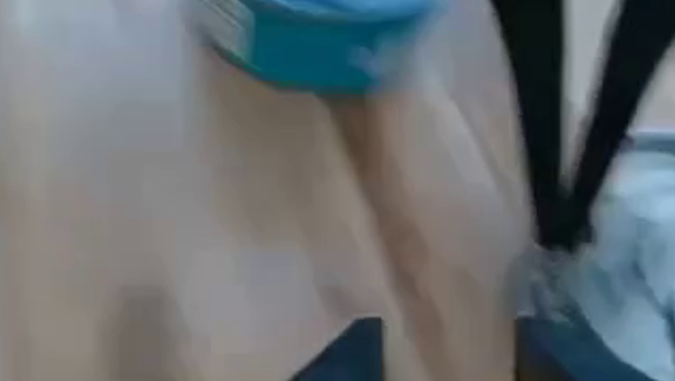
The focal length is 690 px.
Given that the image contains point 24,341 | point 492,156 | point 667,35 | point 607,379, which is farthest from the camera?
point 492,156

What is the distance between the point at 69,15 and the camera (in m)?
0.226

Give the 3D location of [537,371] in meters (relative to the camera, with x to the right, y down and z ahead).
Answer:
(0.027, 0.024, 0.089)

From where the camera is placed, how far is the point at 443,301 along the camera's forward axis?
0.613ft

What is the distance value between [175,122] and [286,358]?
79mm

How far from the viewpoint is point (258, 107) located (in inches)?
8.50

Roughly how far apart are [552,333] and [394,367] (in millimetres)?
84

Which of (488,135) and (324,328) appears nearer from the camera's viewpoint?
(324,328)

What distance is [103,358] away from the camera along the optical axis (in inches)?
6.48

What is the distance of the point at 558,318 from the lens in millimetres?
187

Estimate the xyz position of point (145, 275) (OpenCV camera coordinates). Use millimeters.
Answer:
(-48, 22, 178)

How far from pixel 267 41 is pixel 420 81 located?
5.7cm

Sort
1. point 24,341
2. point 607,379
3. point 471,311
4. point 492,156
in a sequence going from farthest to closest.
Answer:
point 492,156
point 471,311
point 24,341
point 607,379

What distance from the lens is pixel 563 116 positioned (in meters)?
0.153

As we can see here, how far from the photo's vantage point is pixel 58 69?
213 millimetres

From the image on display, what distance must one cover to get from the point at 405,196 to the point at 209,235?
58mm

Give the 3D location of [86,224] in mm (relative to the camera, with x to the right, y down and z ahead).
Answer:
(-64, 9, 185)

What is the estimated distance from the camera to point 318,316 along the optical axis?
179 mm

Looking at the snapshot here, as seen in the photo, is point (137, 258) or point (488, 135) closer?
point (137, 258)

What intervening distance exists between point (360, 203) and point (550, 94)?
0.222 feet

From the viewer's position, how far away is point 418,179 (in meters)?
0.210

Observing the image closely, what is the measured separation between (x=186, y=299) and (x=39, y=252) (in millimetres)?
38

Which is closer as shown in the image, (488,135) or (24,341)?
(24,341)
